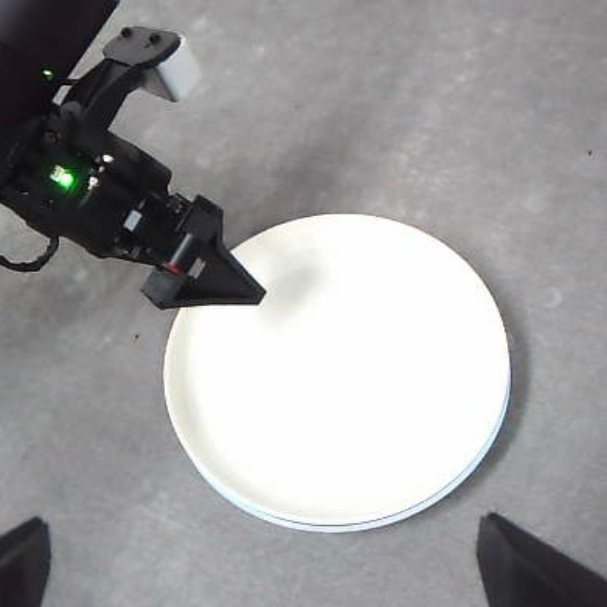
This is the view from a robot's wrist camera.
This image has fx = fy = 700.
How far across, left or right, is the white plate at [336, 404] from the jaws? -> right by 44 mm
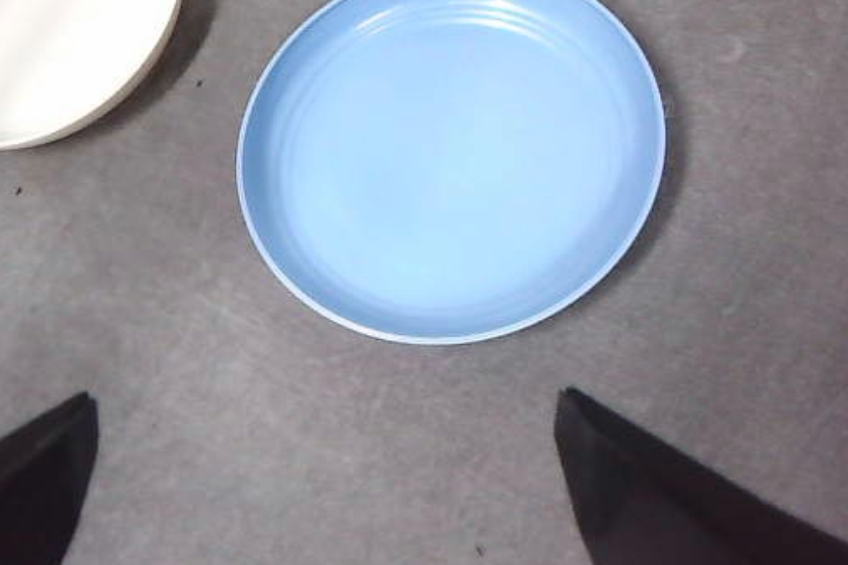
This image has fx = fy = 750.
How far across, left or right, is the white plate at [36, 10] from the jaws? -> left by 184 mm
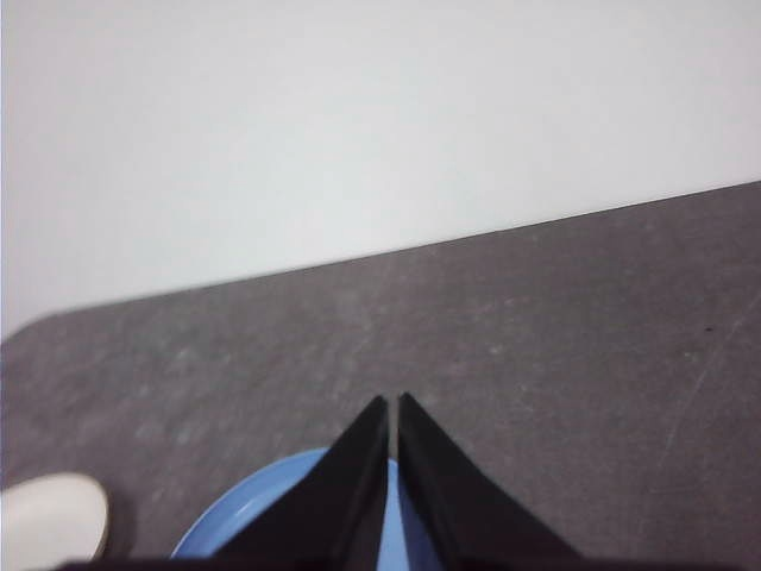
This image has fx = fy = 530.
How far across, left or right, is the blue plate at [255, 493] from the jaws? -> left by 108 mm
